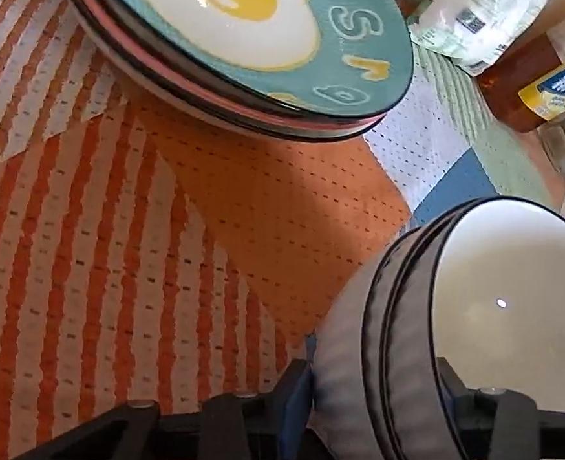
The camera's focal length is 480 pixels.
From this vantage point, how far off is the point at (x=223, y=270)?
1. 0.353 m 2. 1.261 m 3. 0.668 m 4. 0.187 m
4.
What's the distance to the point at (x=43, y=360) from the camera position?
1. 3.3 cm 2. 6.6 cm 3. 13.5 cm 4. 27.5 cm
3.
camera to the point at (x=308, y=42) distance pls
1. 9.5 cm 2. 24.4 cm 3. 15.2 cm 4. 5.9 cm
2.
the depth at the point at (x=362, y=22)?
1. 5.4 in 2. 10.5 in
2.
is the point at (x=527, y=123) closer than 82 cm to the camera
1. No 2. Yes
2.
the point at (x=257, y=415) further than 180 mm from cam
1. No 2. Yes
1.
